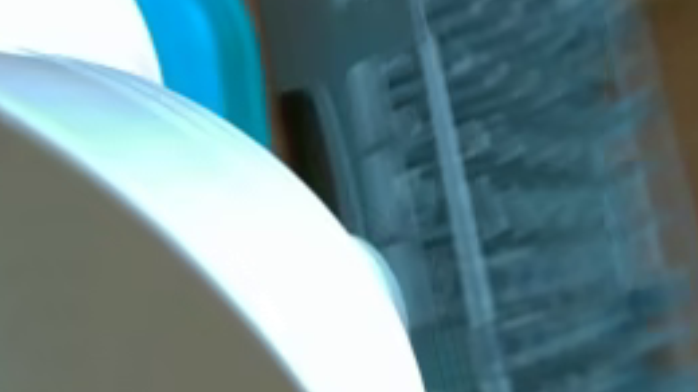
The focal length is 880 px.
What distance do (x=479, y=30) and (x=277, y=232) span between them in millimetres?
567

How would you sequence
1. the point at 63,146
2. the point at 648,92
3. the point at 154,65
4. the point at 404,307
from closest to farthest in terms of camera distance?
the point at 63,146, the point at 154,65, the point at 404,307, the point at 648,92

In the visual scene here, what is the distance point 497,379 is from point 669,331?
1.473ft

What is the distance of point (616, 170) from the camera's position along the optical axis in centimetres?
80.2

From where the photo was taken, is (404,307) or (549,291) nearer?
(404,307)

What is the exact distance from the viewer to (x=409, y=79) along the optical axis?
488mm

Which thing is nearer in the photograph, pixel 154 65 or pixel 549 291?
pixel 154 65

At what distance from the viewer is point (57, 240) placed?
0.390 ft

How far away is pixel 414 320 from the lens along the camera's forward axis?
481 mm

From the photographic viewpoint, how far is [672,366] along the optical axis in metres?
0.817

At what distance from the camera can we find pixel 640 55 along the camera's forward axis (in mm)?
905

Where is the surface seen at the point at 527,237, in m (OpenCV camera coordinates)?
(0.137, 0.032, 0.653)

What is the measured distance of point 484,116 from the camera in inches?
24.95

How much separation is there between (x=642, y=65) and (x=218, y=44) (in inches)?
22.10

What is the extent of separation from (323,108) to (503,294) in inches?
7.91

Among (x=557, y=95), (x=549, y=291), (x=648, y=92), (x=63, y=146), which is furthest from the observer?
(x=648, y=92)

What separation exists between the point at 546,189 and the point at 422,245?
0.780 ft

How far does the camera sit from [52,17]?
0.388 m

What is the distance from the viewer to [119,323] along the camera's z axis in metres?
0.123

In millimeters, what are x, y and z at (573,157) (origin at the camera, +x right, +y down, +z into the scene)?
(194, -33, 738)

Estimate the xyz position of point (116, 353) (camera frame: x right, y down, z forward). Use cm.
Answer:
(-3.2, 2.2, 12.5)

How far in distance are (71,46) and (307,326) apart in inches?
13.32

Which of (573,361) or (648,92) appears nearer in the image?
(573,361)
